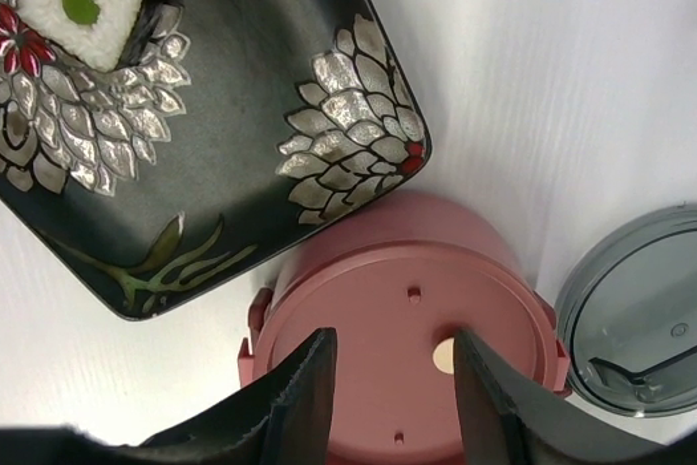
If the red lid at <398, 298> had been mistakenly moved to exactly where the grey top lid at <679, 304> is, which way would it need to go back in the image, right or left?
left
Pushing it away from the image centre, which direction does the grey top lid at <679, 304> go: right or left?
right
